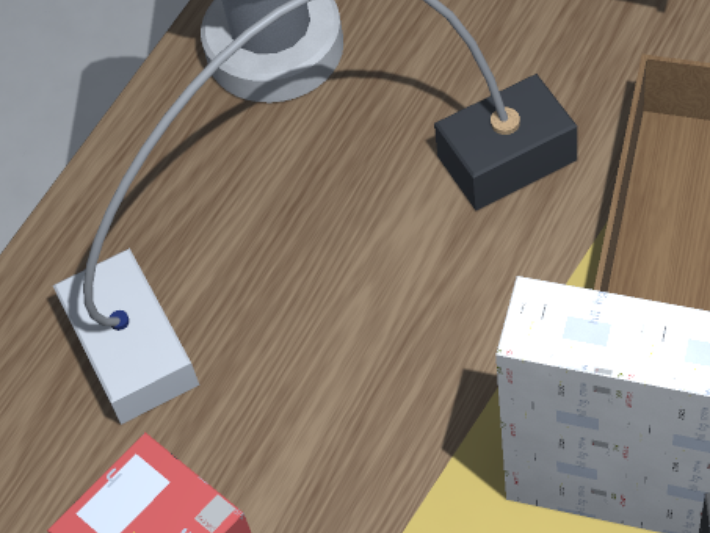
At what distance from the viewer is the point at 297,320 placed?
1214 mm

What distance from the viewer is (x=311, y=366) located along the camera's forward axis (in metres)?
1.194

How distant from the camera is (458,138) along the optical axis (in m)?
1.227

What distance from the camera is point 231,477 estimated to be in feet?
3.789

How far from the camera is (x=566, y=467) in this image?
1.055 metres

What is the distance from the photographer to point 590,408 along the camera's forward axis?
3.214 feet

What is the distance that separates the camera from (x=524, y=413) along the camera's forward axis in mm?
1008

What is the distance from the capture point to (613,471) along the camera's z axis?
1041 millimetres

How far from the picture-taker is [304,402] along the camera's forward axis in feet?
3.869
